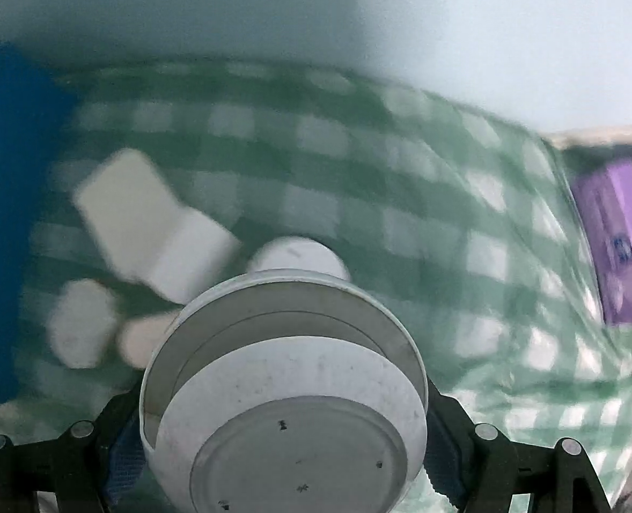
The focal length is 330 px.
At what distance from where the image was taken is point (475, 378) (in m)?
0.227

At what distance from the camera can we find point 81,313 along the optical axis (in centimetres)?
19.9

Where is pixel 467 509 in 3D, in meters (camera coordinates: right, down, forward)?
(0.031, 0.048, 0.045)

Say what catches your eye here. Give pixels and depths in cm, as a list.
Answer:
- white bowl [285, 408]: 6.1 cm

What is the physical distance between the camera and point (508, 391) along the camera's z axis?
0.745ft

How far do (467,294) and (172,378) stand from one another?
0.731ft

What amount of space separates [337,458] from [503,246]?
9.41 inches

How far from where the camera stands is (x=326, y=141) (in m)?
0.245

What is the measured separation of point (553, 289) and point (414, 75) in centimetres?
22.1

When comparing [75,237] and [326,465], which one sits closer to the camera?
[326,465]

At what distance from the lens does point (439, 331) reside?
9.07 inches

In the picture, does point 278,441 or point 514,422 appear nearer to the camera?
point 278,441

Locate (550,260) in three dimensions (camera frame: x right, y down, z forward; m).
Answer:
(0.214, -0.001, 0.246)

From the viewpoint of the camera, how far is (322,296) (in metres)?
0.083

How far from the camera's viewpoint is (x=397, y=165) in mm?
245

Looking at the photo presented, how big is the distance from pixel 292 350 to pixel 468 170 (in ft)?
0.792

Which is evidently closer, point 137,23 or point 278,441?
point 278,441

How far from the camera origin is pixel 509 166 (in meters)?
0.250
